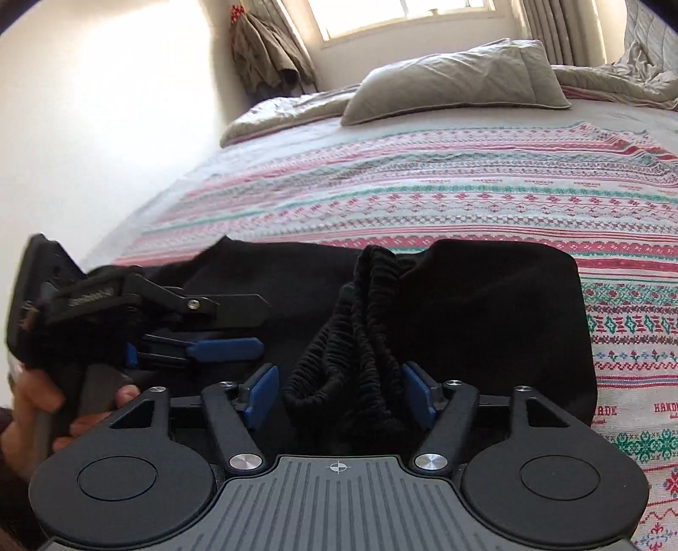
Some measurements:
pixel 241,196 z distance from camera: 22.4 in.
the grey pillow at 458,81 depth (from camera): 24.8 in.
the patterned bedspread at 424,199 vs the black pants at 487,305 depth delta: 7.3 in.
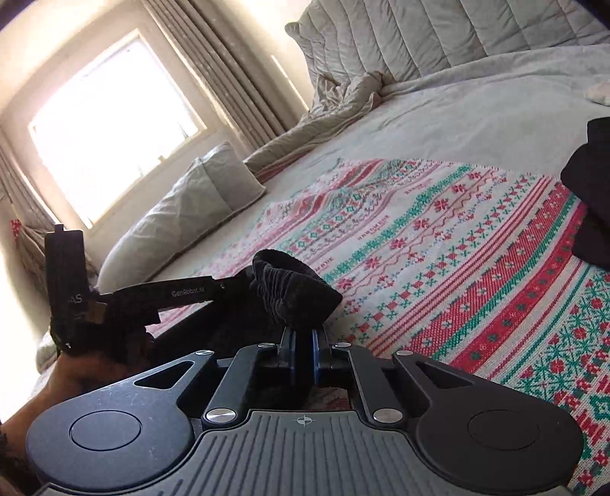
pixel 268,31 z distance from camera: 56.8 in.
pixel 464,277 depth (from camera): 5.7 in.
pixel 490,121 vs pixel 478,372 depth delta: 7.6 in.
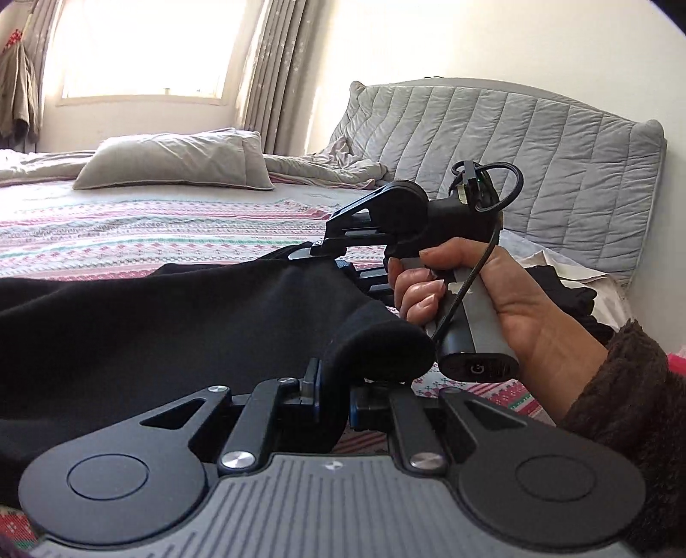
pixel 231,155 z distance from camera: 34.8 in.
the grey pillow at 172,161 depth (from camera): 31.1 in.
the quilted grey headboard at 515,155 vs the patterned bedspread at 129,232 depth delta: 18.4 in.
